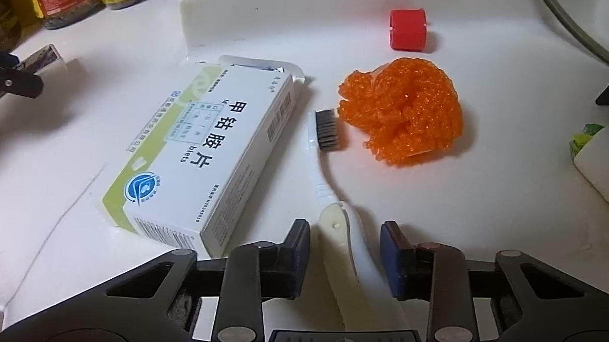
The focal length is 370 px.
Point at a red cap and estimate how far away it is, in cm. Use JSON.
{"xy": [407, 22], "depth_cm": 27.9}
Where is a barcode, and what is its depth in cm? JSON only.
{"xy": [286, 103], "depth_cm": 22.4}
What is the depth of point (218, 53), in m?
0.284
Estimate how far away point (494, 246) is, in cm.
16.7
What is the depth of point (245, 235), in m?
0.171
